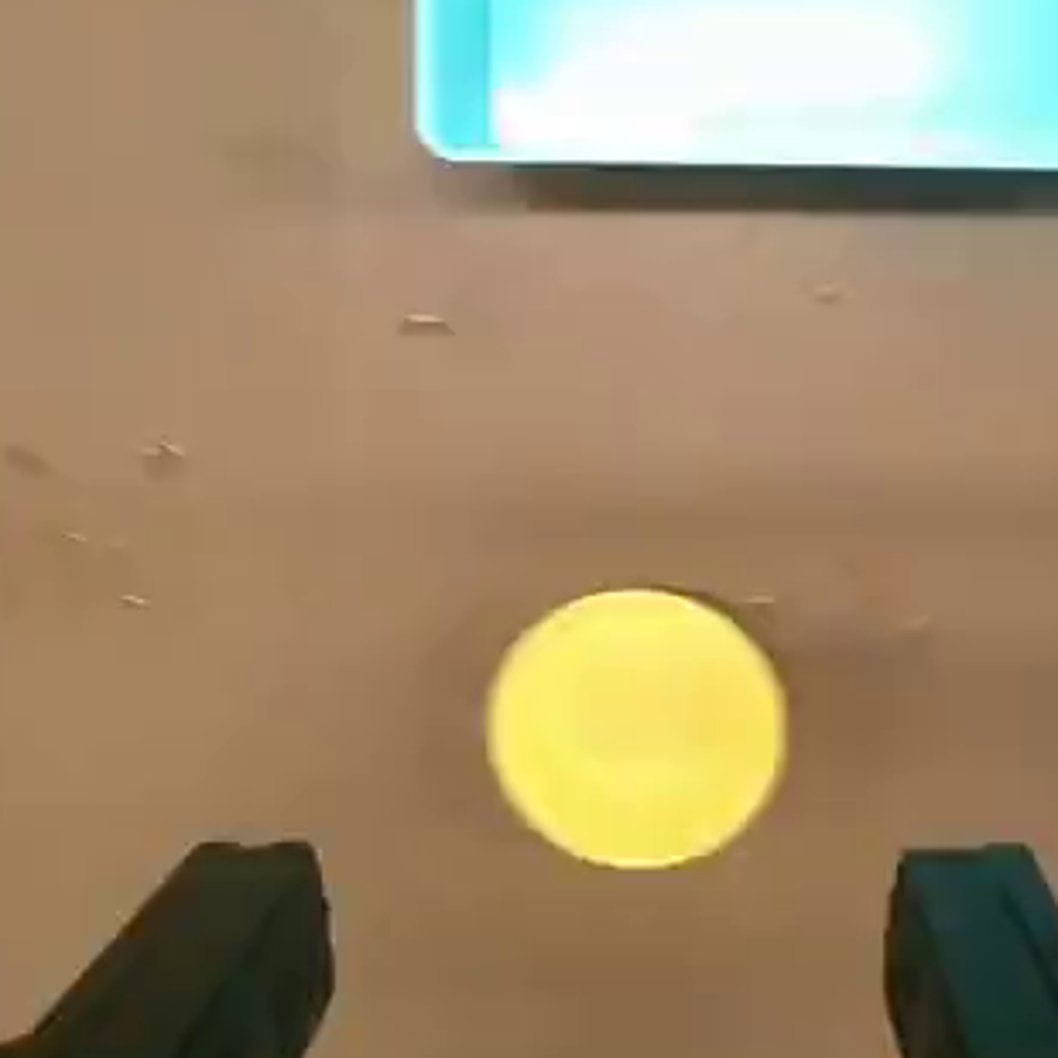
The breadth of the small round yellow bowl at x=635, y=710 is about 12.2 cm.
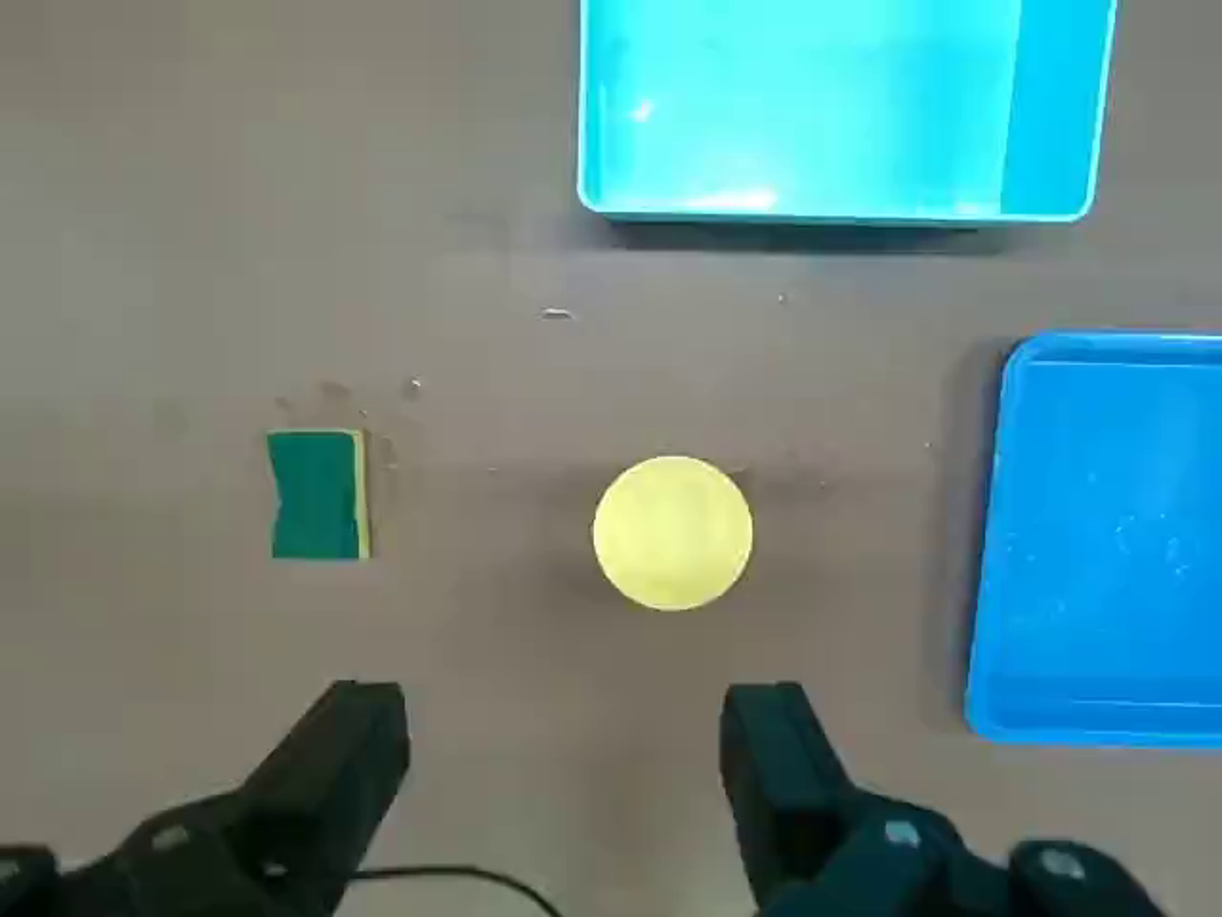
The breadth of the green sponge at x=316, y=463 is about 7.2 cm.
